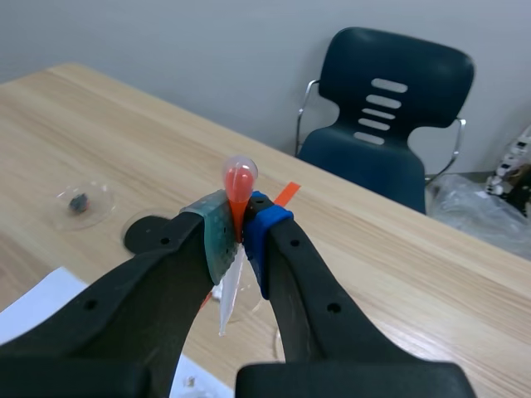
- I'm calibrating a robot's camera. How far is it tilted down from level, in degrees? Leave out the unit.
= 46
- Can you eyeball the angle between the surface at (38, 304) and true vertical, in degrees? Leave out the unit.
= 89
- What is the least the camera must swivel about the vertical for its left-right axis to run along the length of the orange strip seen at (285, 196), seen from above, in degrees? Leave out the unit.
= 58
